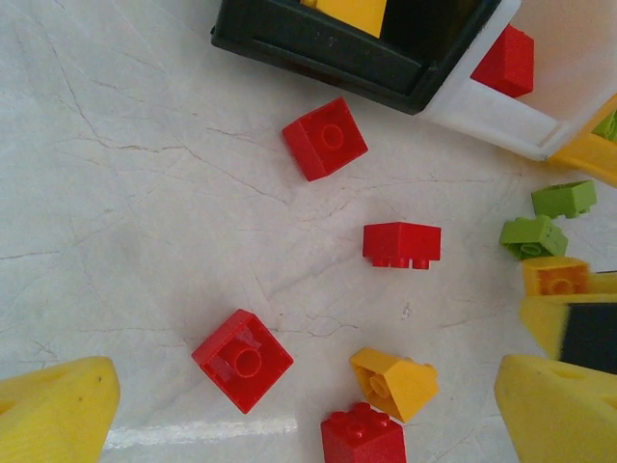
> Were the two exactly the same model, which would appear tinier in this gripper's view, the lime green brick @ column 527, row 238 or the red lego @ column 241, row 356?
the lime green brick
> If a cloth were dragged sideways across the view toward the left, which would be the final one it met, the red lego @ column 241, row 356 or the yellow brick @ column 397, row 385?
the red lego
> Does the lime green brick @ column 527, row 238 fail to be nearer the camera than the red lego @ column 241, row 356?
yes
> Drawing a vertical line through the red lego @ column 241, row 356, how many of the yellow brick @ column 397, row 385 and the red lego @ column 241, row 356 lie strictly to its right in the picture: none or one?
one
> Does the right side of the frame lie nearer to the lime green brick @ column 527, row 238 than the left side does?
yes
